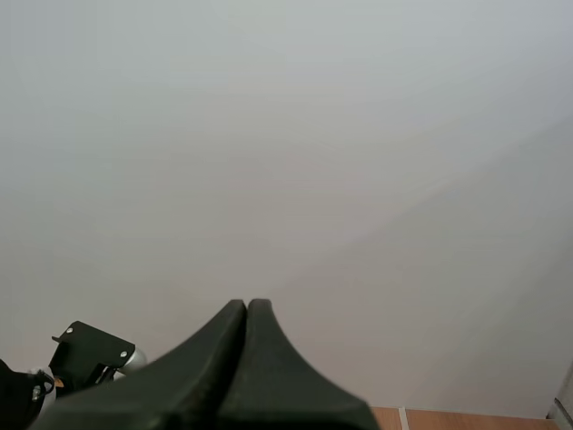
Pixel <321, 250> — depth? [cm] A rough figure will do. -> 52 centimetres
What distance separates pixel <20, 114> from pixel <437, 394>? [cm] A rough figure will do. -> 79 centimetres
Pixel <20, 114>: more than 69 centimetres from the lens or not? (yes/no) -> No
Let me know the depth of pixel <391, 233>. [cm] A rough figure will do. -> 50 centimetres
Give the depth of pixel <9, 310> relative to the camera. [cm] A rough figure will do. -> 65 centimetres
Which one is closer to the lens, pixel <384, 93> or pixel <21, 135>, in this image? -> Pixel <384, 93>
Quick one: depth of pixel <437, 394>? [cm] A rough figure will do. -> 63 centimetres
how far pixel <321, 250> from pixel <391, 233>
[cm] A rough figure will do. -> 10 centimetres
